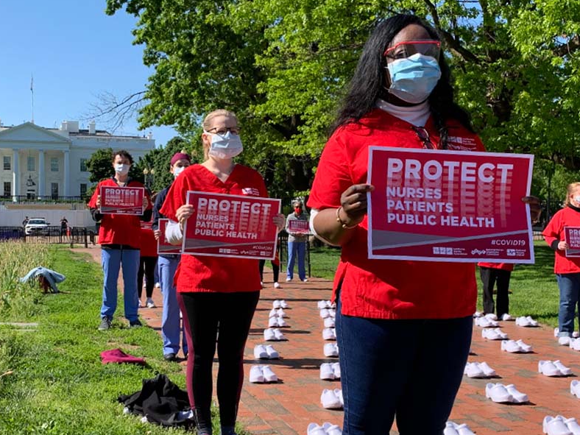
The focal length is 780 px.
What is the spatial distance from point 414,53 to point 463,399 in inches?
167

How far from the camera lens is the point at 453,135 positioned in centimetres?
300

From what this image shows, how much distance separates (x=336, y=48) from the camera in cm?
2193

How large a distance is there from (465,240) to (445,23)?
62.0 ft

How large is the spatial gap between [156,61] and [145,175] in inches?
713

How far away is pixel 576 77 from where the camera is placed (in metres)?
17.5

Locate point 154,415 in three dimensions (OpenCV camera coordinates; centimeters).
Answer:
(-92, 135, 532)

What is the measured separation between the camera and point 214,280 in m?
4.71

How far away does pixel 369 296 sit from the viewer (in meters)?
2.73

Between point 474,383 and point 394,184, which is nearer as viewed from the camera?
point 394,184

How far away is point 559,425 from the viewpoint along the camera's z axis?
17.0 feet

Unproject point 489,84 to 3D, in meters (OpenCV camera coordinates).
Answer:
(5.39, -3.59, 20.89)

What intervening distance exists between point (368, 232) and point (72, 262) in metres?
23.1

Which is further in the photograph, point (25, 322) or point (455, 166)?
point (25, 322)

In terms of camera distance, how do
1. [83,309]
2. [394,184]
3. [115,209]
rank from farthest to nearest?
[83,309] > [115,209] > [394,184]

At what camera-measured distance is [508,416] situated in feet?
19.4

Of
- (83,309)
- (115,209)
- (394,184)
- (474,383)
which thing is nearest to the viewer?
(394,184)

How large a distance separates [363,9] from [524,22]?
4339 millimetres

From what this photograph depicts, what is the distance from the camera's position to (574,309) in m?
9.47

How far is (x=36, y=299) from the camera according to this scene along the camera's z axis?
1260cm

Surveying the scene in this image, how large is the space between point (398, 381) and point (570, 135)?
16946 millimetres

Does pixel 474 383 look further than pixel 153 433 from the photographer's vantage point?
Yes

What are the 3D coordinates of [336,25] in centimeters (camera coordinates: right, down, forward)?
(122, -509, 2057)
